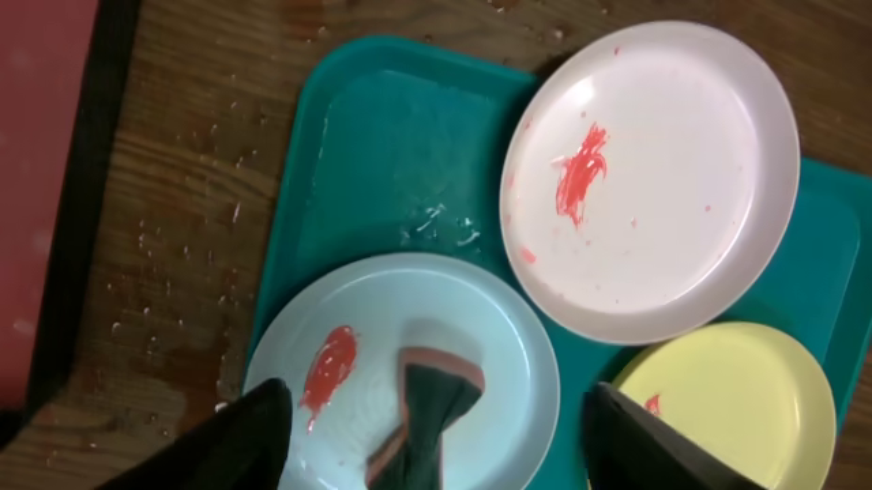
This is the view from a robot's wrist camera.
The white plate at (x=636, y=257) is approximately 185 mm in width.
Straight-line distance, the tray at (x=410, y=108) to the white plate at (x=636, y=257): 172 mm.
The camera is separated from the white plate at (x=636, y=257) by 287 mm.
